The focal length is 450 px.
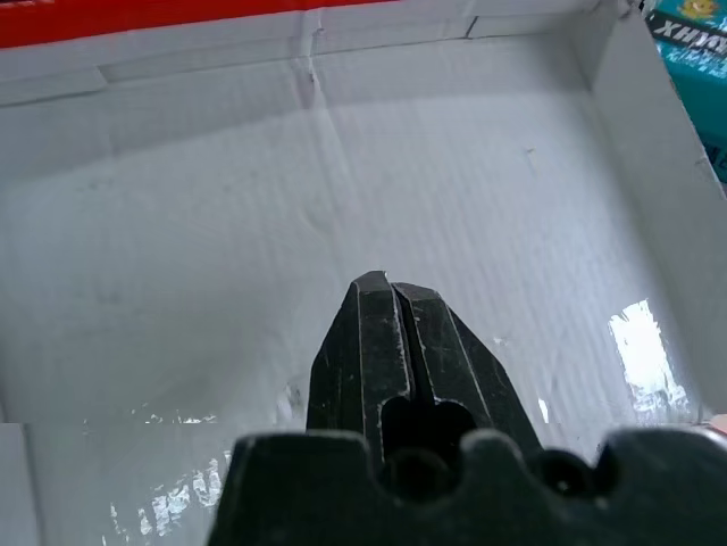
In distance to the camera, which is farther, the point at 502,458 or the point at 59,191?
the point at 59,191

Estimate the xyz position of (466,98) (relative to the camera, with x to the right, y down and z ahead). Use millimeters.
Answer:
(46, -74, 189)

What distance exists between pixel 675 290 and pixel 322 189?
0.153 meters

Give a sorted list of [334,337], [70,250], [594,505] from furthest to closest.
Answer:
[70,250]
[334,337]
[594,505]

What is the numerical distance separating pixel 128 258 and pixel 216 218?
3.1cm

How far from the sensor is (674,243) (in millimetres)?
185

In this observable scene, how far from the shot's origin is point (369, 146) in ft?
0.572

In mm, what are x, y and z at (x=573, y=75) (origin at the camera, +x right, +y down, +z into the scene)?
(99, -90, 203)

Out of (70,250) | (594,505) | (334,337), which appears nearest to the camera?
(594,505)

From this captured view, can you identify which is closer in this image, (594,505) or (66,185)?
(594,505)

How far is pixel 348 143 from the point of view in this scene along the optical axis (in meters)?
0.173

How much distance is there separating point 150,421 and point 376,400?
10.7 cm

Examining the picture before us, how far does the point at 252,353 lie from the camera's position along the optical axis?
0.148 m

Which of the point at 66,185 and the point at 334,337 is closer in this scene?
the point at 334,337

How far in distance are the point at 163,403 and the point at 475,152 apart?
0.487 feet

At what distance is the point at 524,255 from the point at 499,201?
2.4 centimetres

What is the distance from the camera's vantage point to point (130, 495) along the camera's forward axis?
0.437 ft

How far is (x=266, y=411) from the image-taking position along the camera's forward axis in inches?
5.67

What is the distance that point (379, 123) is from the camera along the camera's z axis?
0.178 meters

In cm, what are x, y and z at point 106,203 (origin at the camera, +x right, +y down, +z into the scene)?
(-8.6, -2.4, 15.1)

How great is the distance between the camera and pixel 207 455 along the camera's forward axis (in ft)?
0.454

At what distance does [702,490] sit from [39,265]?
0.172 meters

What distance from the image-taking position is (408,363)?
0.068 metres
